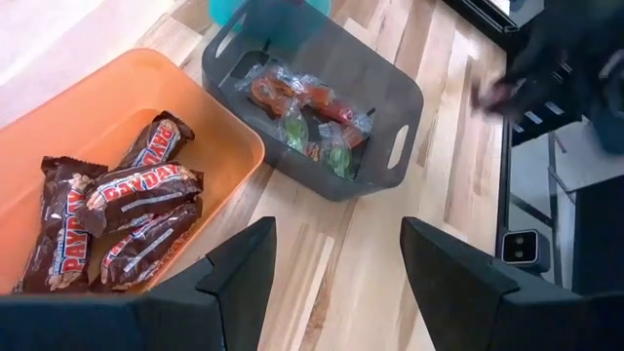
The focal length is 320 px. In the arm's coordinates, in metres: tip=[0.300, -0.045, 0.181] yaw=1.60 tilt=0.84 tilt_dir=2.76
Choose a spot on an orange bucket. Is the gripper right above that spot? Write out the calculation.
Orange bucket: pixel (229, 146)
Going straight down, the gripper lands at: (233, 281)
Error right in the picture ~ -0.020 m
Error up in the picture ~ 0.118 m
Picture right, in the arm's axes = (cos(yaw), sin(yaw)) = (cos(1.60), sin(1.60)) = (-0.029, 1.000)
Picture up, in the arm's axes = (-sin(yaw), cos(yaw)) = (-1.000, -0.029)
Move = error right * picture right + error up * picture up = -0.020 * (-0.029, 1.000) + 0.118 * (-1.000, -0.029) = (-0.117, -0.023) m
New position = tip + move = (0.300, -0.045) + (-0.117, -0.023) = (0.183, -0.068) m
Length of the move = sqrt((-0.117)**2 + (-0.023)**2) = 0.119 m
Lined up (within 0.02 m)? 0.119 >= 0.02, so no
